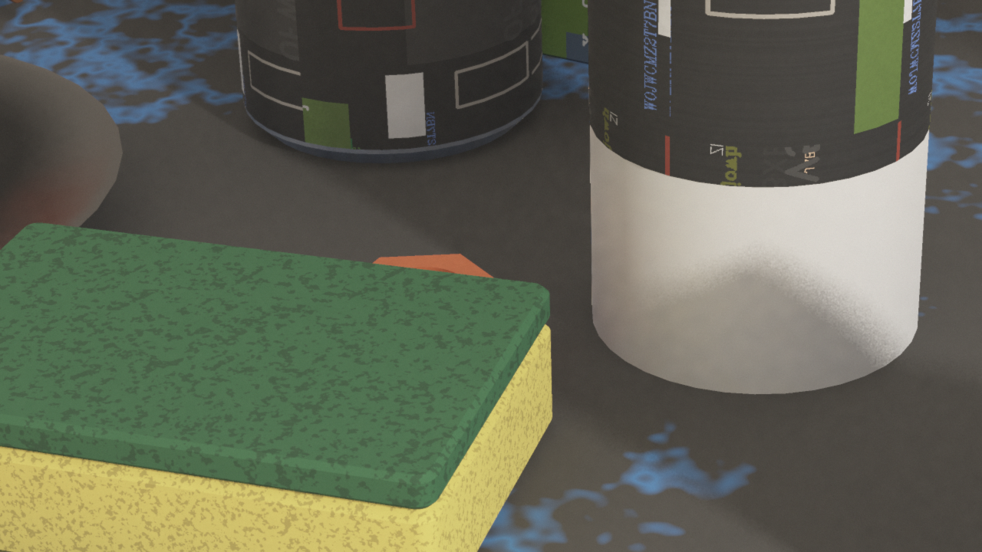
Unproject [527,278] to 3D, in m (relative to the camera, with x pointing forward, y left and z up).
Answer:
(0.460, -0.007, -0.001)

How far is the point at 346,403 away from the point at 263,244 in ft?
0.37

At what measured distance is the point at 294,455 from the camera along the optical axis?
35.5cm

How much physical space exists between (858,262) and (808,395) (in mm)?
25

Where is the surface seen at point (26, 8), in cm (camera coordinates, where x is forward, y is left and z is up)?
(59.5, 11.5, 6.6)

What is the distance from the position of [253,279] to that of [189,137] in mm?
124

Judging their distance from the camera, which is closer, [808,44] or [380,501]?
[380,501]

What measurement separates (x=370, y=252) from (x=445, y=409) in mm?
110

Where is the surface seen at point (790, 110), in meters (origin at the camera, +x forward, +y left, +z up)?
(0.394, -0.049, 0.027)

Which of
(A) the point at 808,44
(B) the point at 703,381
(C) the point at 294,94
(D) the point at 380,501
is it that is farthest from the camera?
(C) the point at 294,94

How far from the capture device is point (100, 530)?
0.37 meters

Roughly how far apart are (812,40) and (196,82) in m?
0.20

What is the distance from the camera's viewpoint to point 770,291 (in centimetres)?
41.0

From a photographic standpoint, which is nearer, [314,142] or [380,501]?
[380,501]

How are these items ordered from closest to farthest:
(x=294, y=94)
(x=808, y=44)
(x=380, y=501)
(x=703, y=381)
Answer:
1. (x=380, y=501)
2. (x=808, y=44)
3. (x=703, y=381)
4. (x=294, y=94)

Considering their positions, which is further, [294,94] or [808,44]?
[294,94]

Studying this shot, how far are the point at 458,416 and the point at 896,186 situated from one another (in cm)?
9.5

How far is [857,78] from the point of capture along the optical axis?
0.40m

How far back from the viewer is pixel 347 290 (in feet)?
1.31

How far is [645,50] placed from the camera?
39.9cm

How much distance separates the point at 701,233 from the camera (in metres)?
0.41

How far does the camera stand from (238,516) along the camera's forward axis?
362 mm

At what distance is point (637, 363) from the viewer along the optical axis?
1.405 ft
